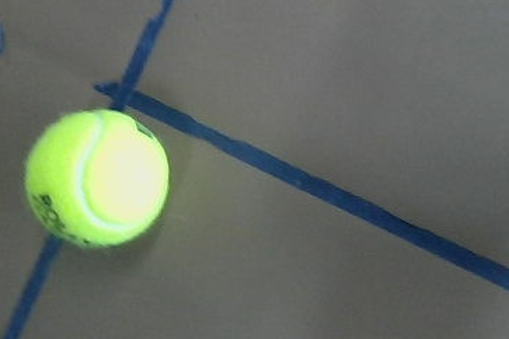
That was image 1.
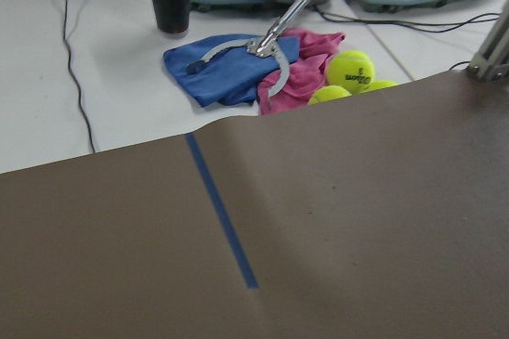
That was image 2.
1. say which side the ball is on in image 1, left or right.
Left
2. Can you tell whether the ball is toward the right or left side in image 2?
Right
